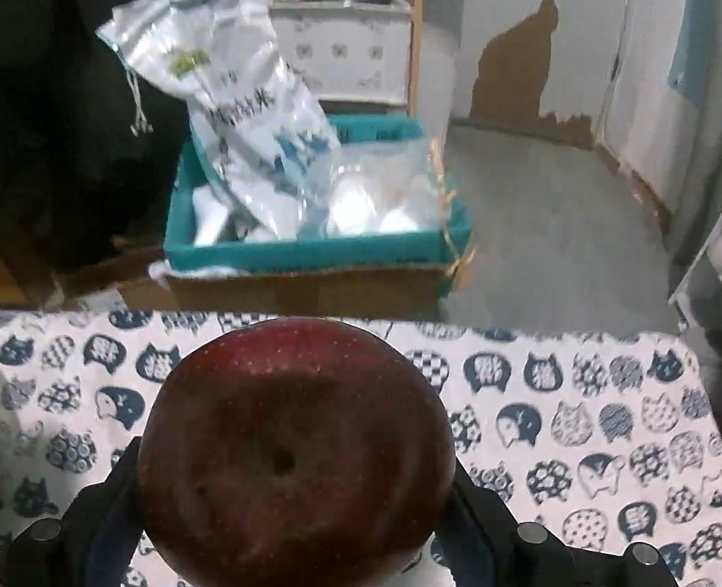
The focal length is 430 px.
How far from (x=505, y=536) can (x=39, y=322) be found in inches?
15.96

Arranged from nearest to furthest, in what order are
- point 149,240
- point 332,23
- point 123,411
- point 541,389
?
point 123,411
point 541,389
point 332,23
point 149,240

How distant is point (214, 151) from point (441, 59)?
2.296 feet

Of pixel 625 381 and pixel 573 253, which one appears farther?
pixel 573 253

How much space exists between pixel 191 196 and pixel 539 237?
923 mm

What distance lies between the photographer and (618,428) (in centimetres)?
31.0

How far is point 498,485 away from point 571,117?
5.522 feet

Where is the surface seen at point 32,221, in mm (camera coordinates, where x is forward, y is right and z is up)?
(467, -450, 115)

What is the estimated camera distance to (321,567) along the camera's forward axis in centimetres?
6.4

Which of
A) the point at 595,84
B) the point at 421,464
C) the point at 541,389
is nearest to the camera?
the point at 421,464

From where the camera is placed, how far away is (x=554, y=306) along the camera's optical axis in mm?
939

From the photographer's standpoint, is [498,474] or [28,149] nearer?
[498,474]

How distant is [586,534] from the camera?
10.06 inches

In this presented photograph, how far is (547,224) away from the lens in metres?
1.159

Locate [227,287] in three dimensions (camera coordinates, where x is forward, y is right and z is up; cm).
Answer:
(47.8, -15.3, 0.8)

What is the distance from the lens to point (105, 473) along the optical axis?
23.6 cm

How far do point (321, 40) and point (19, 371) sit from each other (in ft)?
1.930

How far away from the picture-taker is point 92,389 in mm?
268

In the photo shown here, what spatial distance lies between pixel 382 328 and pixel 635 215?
139.2cm

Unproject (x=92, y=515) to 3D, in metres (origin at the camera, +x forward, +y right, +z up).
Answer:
(0.065, -0.053, -0.044)

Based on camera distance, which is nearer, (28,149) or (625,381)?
(625,381)

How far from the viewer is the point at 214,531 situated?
64mm

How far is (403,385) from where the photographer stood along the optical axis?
82 millimetres
